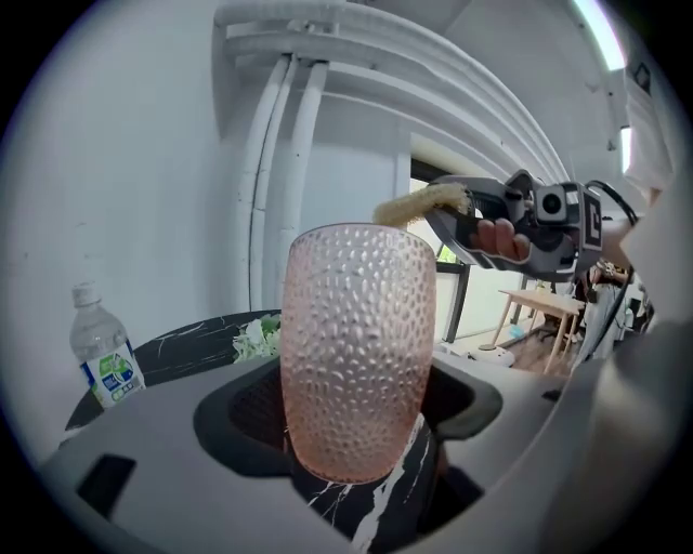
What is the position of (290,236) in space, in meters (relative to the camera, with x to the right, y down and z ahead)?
(-0.222, -0.151, 0.600)

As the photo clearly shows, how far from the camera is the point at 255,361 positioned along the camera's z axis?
0.080m

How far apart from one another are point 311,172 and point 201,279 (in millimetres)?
764

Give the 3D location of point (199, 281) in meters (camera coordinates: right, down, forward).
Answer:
(-0.720, 0.031, 0.631)

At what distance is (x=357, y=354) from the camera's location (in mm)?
68

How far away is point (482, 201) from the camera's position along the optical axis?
0.119m

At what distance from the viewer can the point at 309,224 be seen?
31.04 inches

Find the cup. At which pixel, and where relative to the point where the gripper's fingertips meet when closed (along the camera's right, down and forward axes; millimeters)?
(357, 356), offset (-4, -17, -42)

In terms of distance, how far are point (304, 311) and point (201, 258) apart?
87.2 cm

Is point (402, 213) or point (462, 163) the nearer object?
point (402, 213)

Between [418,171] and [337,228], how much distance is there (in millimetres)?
1497

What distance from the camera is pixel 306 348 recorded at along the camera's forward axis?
73 millimetres

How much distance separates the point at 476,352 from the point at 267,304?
1.836 metres

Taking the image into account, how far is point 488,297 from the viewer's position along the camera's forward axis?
168.3 cm

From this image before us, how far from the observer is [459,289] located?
1.480 meters

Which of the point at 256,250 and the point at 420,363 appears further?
the point at 256,250

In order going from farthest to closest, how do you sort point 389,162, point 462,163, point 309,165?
point 462,163, point 389,162, point 309,165

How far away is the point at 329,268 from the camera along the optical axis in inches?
2.90
